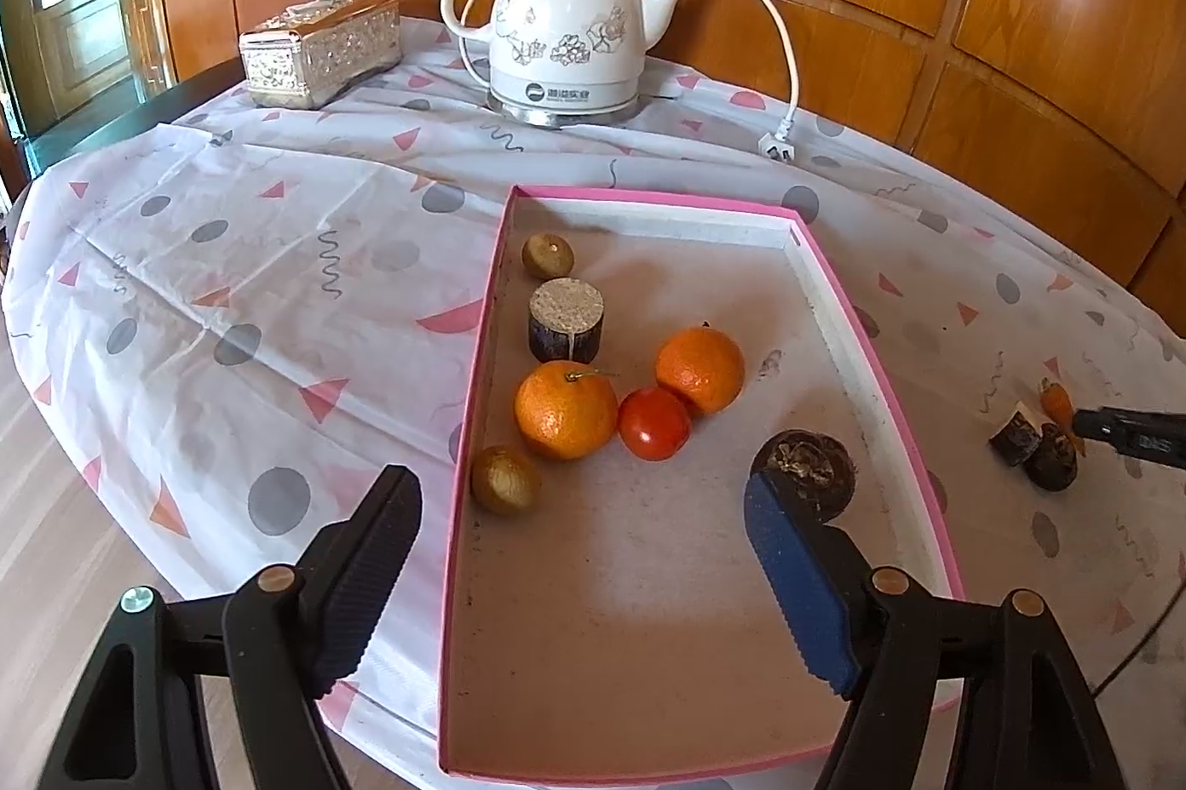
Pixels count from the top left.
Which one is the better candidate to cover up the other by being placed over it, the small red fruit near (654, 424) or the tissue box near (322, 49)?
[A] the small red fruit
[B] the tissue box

B

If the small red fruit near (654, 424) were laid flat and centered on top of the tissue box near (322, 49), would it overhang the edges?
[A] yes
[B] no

B

